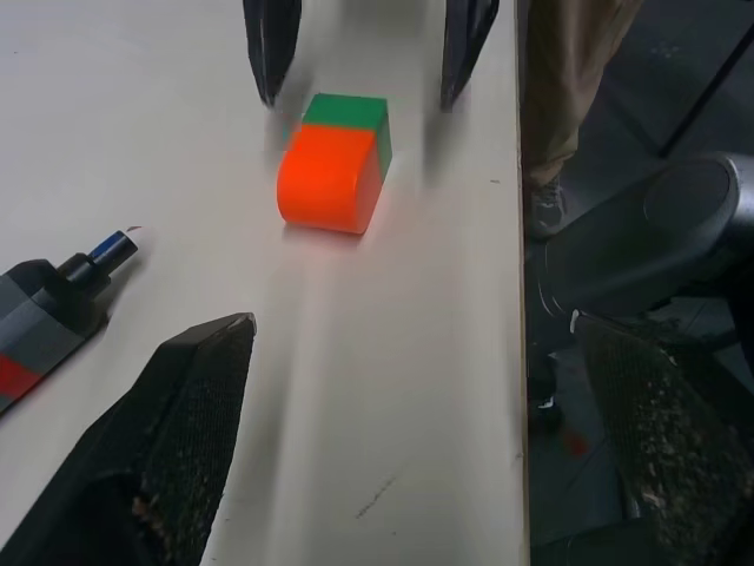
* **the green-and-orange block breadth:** 4 centimetres
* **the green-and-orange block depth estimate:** 17 centimetres
